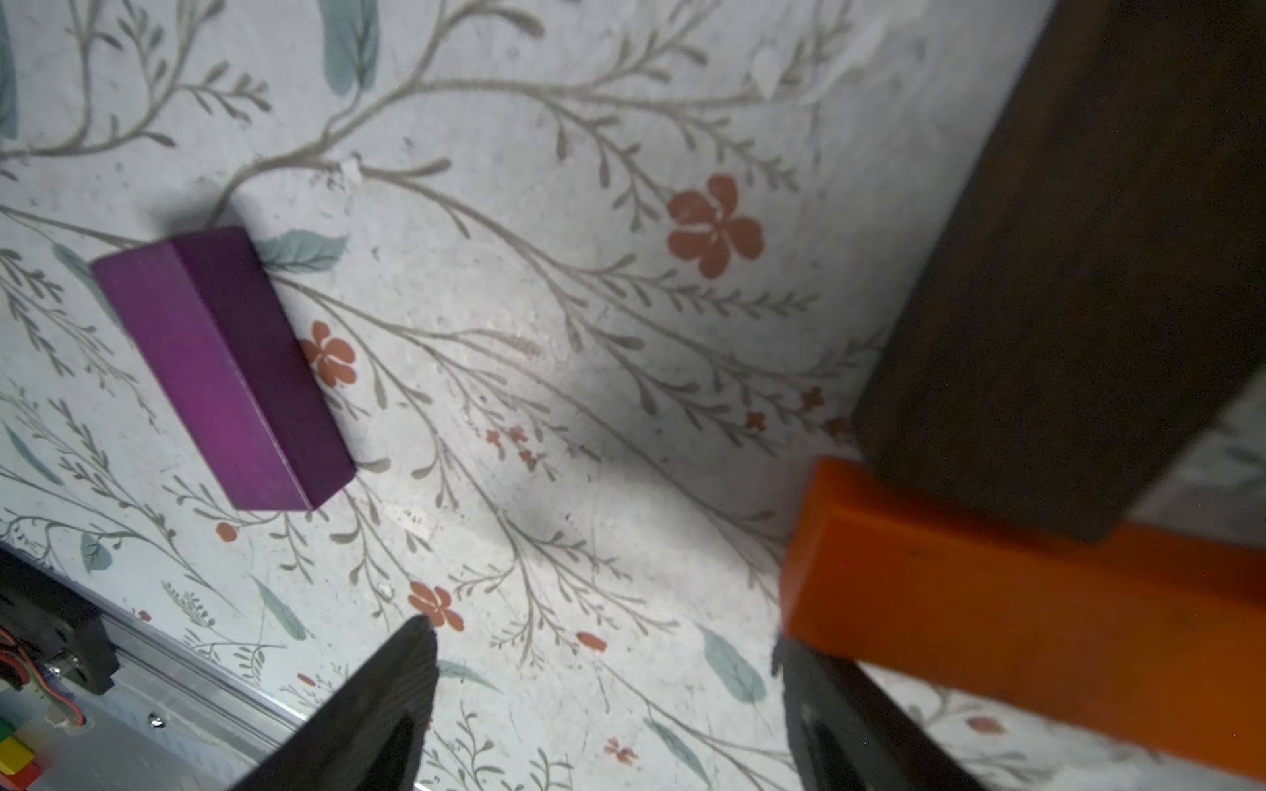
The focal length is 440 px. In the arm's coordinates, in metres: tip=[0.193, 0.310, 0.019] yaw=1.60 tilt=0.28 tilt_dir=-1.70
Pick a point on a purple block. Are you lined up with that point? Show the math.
Purple block: pixel (186, 289)
Going straight down, the gripper lands at: (631, 592)
Error right in the image ≈ -0.085 m
Error up in the image ≈ 0.066 m
Image right, in the arm's axes = (cos(yaw), sin(yaw)) = (cos(1.60), sin(1.60)) = (-0.029, 1.000)
Image up, in the arm's axes = (-sin(yaw), cos(yaw)) = (-1.000, -0.029)
Move = error right · image right + error up · image up = -0.085 · (-0.029, 1.000) + 0.066 · (-1.000, -0.029) = (-0.064, -0.087) m
Goal = tip + move = (0.193, 0.310) + (-0.064, -0.087) = (0.129, 0.223) m
Distance to move = √((-0.064)² + (-0.087)²) = 0.108 m
Lined up (within 0.02 m)? 0.108 ≥ 0.02, so no
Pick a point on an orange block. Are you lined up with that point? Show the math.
Orange block: pixel (1114, 635)
Going straight down, the gripper lands at: (631, 592)
Error right in the image ≈ 0.075 m
Error up in the image ≈ 0.030 m, ignoring height (the point only appears below the landing spot because of the viewpoint)
Image right, in the arm's axes = (cos(yaw), sin(yaw)) = (cos(1.60), sin(1.60)) = (-0.029, 1.000)
Image up, in the arm's axes = (-sin(yaw), cos(yaw)) = (-1.000, -0.029)
Move = error right · image right + error up · image up = 0.075 · (-0.029, 1.000) + 0.030 · (-1.000, -0.029) = (-0.032, 0.074) m
Goal = tip + move = (0.193, 0.310) + (-0.032, 0.074) = (0.161, 0.384) m
Distance to move = √((-0.032)² + 0.074²) = 0.081 m
Lined up (within 0.02 m)? 0.081 ≥ 0.02, so no
